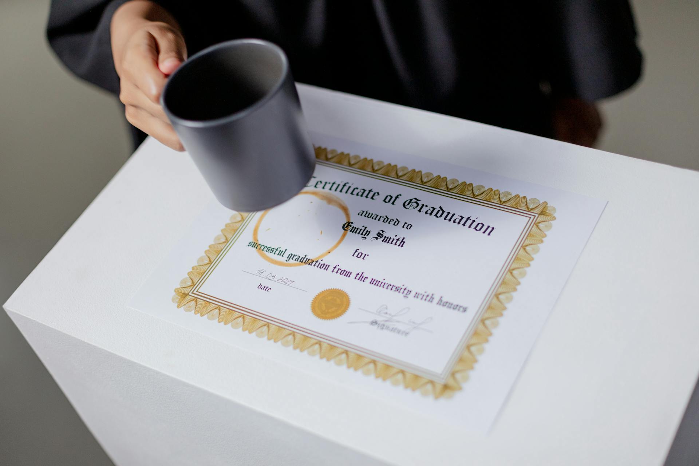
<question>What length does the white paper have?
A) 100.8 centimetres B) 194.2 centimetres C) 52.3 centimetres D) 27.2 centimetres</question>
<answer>D)</answer>
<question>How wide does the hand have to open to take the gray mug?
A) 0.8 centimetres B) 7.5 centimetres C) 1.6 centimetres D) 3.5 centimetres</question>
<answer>B)</answer>
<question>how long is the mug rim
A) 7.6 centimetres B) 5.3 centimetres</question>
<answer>A)</answer>
